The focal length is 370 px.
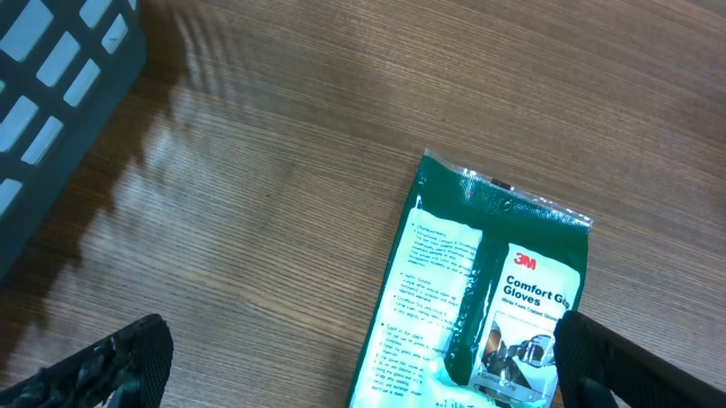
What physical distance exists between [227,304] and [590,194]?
10.86 inches

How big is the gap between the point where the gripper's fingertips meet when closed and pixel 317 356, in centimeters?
15.3

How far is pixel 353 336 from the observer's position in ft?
0.780

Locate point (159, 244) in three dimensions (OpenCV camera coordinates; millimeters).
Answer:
(-132, 25, 234)

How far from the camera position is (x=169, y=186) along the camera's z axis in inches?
9.56

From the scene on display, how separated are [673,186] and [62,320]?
445 mm

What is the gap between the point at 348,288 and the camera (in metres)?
0.244

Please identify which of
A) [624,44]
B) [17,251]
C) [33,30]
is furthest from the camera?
[624,44]

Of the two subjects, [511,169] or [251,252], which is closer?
[251,252]

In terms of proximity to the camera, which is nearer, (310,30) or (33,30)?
(33,30)

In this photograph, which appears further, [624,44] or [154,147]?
[624,44]

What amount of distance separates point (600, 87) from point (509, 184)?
0.126 meters

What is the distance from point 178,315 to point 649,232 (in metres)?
0.344

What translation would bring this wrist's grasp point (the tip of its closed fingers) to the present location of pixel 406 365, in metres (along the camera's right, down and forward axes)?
(0.026, 0.063, 0.127)

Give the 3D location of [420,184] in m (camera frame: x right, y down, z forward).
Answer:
(0.039, -0.015, 0.262)

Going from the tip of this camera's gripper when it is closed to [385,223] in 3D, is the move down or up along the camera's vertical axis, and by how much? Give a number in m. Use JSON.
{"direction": "up", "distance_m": 0.021}

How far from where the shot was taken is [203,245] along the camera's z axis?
23.8cm

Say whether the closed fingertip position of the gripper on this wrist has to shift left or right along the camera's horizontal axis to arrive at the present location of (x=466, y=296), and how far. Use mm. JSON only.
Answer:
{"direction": "right", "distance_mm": 66}

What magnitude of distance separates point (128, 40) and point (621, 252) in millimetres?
369

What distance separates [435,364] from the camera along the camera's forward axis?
0.737 feet

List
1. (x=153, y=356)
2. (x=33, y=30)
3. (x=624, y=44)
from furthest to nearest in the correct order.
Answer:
1. (x=624, y=44)
2. (x=33, y=30)
3. (x=153, y=356)

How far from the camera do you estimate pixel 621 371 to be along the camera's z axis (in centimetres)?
6.4

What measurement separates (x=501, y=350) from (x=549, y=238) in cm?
8.7

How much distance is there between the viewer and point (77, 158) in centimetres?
23.2

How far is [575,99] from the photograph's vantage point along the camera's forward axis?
11.84 inches

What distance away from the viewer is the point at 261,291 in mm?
236

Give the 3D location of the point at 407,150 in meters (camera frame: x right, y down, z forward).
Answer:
(0.031, -0.040, 0.271)
